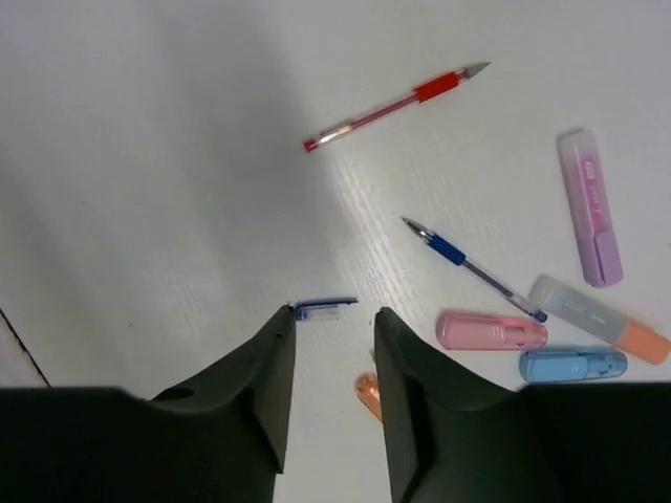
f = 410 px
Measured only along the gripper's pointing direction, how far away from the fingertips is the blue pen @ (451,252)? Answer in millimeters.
Only counting the approach direction, the blue pen @ (451,252) is forward of the fingertip plane by 118 millimeters.

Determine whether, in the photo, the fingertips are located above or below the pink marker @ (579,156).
The fingertips appear below the pink marker @ (579,156) in the photo.

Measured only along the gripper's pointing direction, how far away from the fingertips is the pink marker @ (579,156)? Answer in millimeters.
Only counting the approach direction, the pink marker @ (579,156) is forward of the fingertip plane by 160 millimeters.

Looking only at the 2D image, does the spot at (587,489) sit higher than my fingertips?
No.

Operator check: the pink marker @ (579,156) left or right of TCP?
Measured against the claw, the pink marker @ (579,156) lies right.

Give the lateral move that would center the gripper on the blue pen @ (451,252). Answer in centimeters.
To be in line with the blue pen @ (451,252), the fingertips should slide 8.3 centimeters right.

